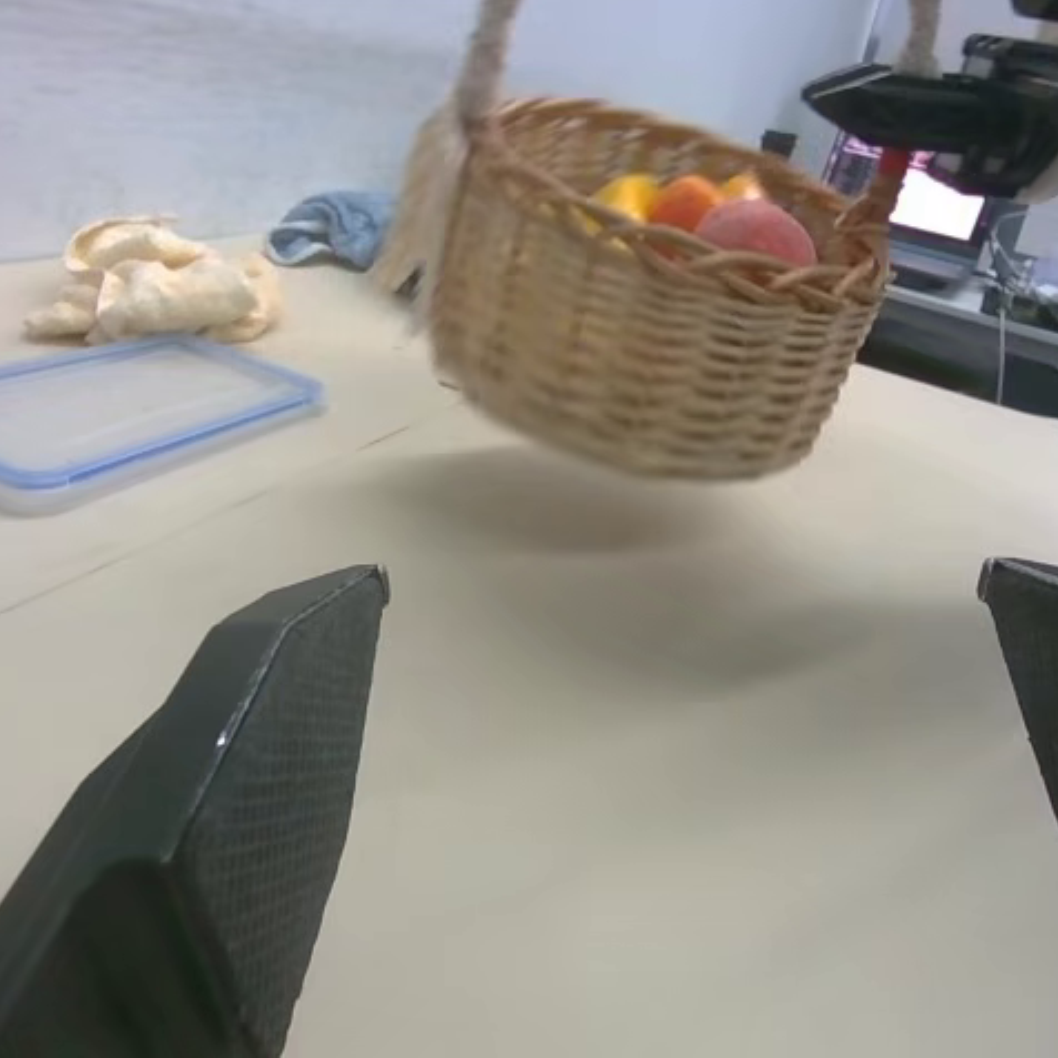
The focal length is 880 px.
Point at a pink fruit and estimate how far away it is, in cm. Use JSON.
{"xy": [761, 232], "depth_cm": 36.7}
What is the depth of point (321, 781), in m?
0.080
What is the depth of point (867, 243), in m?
0.366
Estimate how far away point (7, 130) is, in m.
0.617
